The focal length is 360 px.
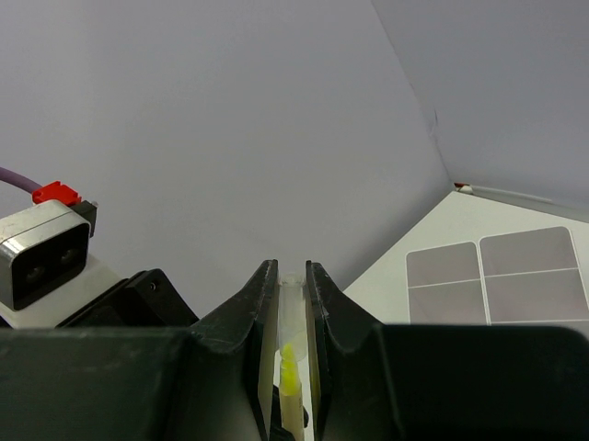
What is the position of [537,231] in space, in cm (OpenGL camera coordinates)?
(29.1, -1.5, -42.5)

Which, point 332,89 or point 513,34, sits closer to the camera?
point 513,34

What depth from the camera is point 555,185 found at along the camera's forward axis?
0.596 metres

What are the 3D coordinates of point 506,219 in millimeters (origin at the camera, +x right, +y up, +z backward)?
(384, 0, -641)

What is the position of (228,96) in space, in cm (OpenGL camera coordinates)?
(-10.0, 19.7, -57.9)

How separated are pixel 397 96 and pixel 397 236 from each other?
11.55 inches

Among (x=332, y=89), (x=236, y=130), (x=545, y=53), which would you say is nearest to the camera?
(x=545, y=53)

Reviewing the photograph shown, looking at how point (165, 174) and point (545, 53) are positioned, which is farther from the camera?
point (165, 174)

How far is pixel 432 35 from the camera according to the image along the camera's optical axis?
0.580 metres

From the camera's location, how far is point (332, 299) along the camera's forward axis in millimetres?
98

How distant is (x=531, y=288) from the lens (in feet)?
1.382

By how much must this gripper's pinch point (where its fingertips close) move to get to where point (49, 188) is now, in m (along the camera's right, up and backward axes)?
(-0.134, 0.037, -0.049)

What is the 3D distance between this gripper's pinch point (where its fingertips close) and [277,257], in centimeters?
54.5

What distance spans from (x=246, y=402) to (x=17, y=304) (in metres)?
0.164

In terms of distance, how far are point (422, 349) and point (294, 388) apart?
0.531 ft

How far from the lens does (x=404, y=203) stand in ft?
2.553

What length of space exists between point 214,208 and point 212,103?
0.561 feet

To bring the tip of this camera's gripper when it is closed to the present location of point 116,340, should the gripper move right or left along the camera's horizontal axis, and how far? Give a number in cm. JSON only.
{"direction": "left", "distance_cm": 1.6}

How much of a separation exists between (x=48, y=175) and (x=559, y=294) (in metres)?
0.675

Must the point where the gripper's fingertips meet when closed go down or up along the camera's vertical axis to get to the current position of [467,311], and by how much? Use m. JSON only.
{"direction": "down", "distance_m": 0.104}

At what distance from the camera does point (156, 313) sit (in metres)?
0.202

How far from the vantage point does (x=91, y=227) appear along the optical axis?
0.648ft

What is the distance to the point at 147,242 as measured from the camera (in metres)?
0.590

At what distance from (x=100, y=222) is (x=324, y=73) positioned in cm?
44.4

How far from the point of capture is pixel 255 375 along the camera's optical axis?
6.7cm

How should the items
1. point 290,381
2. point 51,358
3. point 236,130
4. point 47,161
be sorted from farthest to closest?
point 236,130 > point 47,161 > point 290,381 > point 51,358
